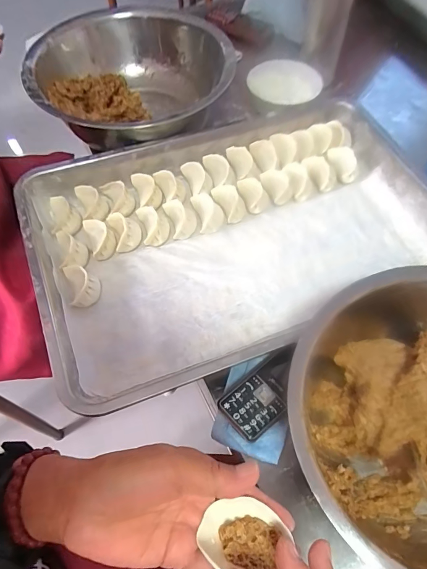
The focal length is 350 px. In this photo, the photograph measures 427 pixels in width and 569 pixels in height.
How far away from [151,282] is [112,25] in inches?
17.03

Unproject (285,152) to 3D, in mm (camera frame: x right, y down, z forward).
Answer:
(103, -172, 546)

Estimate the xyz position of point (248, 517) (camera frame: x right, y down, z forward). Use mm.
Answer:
(25, 166, 221)

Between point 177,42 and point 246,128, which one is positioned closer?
point 246,128

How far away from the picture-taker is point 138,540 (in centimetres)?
19.6

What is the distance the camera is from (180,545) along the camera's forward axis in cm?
20.3

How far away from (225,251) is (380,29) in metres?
0.659

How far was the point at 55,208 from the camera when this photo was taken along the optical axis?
1.680 feet

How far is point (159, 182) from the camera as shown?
0.529 m

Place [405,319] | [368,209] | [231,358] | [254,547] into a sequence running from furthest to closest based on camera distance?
[368,209] > [405,319] > [231,358] > [254,547]

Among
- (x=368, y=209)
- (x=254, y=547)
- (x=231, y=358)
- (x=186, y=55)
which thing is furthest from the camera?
(x=186, y=55)

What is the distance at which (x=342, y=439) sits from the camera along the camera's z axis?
0.322 meters

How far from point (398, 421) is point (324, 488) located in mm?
98

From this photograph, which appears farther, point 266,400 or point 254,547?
point 266,400

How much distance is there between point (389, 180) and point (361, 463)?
383 mm

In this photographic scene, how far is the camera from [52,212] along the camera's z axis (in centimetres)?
51.4

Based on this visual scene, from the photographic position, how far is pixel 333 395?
1.108ft

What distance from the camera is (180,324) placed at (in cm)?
41.2

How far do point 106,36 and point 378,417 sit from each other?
0.676 meters

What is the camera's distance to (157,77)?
26.53 inches

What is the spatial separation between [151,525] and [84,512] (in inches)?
1.80

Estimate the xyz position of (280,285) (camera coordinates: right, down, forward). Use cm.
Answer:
(8.4, 0.7, 44.6)

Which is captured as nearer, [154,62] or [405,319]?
[405,319]
